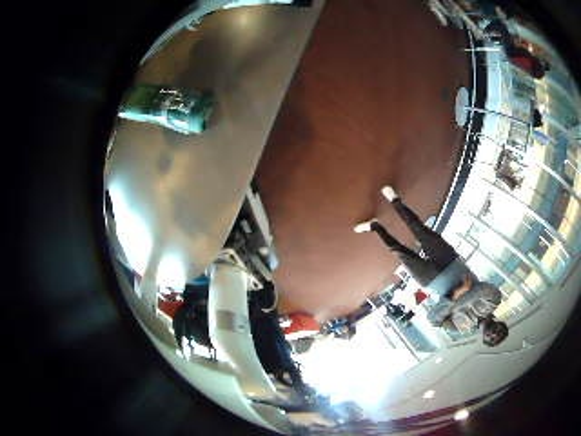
**distance the surface at (442, 122) and the surface at (329, 304)
A. 7.37 meters
B. 2.06 meters
C. 3.90 meters
D. 13.93 meters**
C

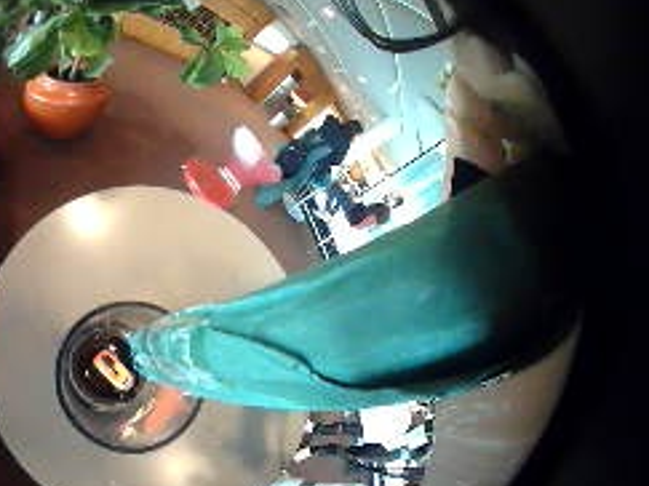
**distance the surface at (300, 172) and the surface at (57, 297)
A. 2.48 meters
B. 4.89 meters**
A

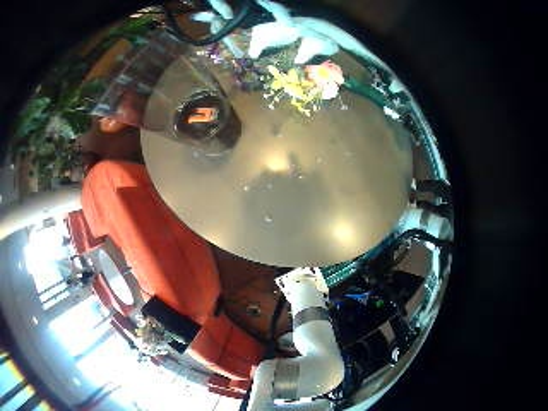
**distance the surface at (261, 310) and the surface at (163, 324)
A. 1.03 meters
B. 0.23 meters
C. 0.38 meters
D. 0.62 meters**
A

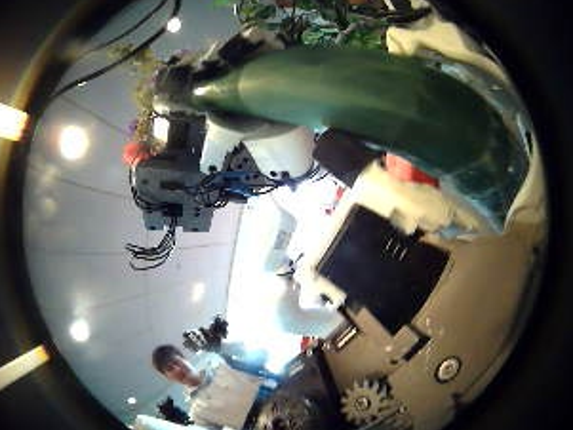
**distance the surface at (297, 311) and the surface at (164, 276)
A. 4.02 meters
B. 1.16 meters
C. 7.47 meters
D. 2.16 meters**
D

